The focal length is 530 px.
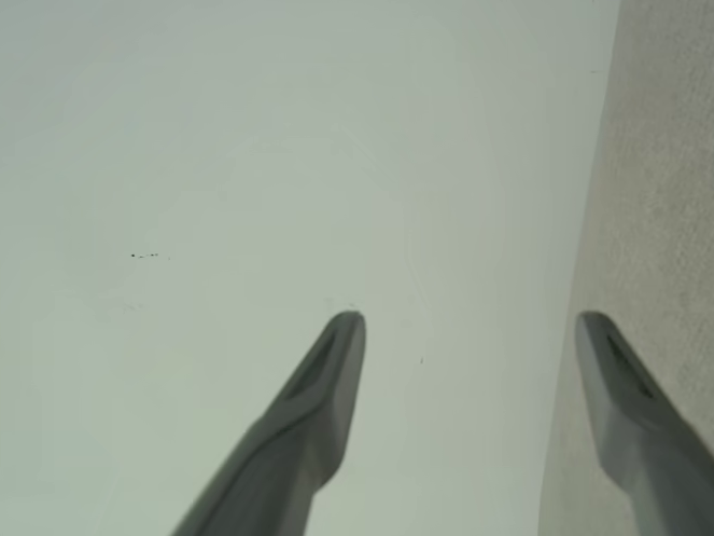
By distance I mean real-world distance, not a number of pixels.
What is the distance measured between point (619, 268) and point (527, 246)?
36.5 centimetres

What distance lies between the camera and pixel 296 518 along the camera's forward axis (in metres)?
0.076

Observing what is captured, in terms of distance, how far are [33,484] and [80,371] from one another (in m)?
0.345

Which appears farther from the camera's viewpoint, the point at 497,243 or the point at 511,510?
the point at 511,510

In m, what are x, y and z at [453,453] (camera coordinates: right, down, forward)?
(0.163, 0.319, 0.879)

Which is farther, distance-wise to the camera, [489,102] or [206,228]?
[206,228]

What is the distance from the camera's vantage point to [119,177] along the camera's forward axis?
0.671 m

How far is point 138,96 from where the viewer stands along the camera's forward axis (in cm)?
61.6

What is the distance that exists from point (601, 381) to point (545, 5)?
0.523m

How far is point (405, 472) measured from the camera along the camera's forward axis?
91.8 centimetres

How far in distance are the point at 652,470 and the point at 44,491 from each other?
47.58 inches

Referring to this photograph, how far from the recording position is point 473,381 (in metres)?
0.786

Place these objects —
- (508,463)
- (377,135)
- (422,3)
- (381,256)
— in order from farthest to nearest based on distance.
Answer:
(508,463)
(381,256)
(377,135)
(422,3)

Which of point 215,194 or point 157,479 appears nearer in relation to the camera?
point 215,194

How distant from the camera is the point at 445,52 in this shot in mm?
540

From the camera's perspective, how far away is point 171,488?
3.275 ft

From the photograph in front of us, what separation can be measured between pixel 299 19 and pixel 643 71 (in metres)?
0.382

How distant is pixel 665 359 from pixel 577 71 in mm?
398

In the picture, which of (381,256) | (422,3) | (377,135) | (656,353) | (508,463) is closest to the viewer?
(656,353)

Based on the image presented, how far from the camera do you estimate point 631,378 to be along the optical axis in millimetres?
79

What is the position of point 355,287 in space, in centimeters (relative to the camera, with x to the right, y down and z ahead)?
(-0.1, 2.5, 71.6)

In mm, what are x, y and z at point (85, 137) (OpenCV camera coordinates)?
(-293, -142, 650)

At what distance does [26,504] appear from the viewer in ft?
3.526
